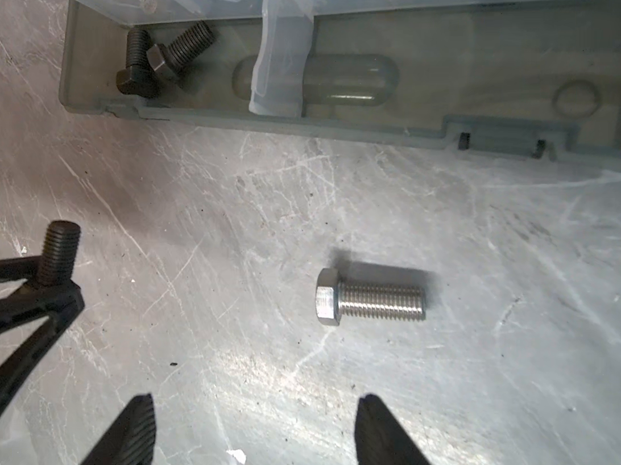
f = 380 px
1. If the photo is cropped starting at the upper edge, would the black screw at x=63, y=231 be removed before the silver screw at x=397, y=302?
yes
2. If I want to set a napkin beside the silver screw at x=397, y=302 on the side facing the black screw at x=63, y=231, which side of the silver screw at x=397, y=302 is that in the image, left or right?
left
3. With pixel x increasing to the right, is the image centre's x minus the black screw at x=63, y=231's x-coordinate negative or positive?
positive
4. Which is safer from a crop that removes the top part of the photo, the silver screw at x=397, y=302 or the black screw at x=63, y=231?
the silver screw
